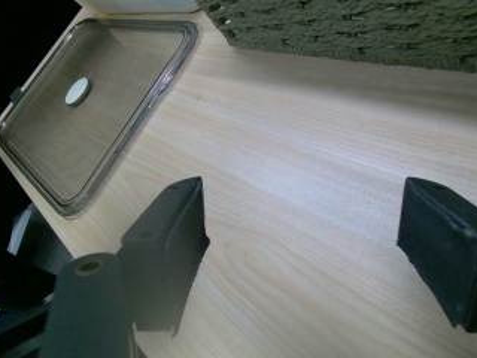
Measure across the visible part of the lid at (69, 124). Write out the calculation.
True size ~ 20.9 cm
Edge pixels: (30, 182), (142, 19)
Size in pixels = sqrt((142 - 30)**2 + (182 - 19)**2) = 198 px
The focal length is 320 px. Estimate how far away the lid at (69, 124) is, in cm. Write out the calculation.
Distance = focal length * true size / size in pixels = 320 * 20.9 / 198 = 33.8 cm
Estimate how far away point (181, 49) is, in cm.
28.8
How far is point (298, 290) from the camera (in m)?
0.147
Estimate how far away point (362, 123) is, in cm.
16.7
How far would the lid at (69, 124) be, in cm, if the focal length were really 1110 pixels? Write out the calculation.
Distance = focal length * true size / size in pixels = 1110 * 20.9 / 198 = 117.2 cm
